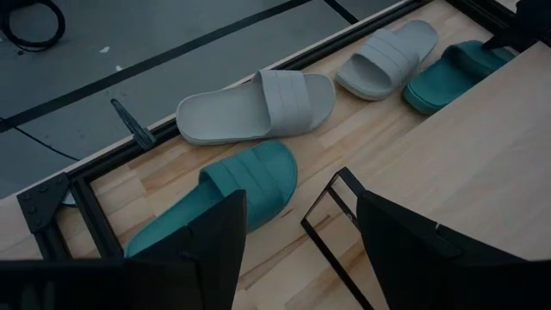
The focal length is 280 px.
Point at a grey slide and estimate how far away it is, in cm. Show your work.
Position in the image: (280, 106)
Edge pixels: (175, 114), (335, 96)
Span in the image = √((335 - 175)² + (114 - 96)²) = 161 px
Physical span ≈ 25.9 cm
Depth = focal length × physical span / span in the image = 280 × 25.9 / 161 = 45.0 cm
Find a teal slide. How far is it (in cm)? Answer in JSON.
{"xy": [467, 63], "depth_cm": 51.9}
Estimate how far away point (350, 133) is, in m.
0.482
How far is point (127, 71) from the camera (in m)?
1.610
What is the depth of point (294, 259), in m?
0.383
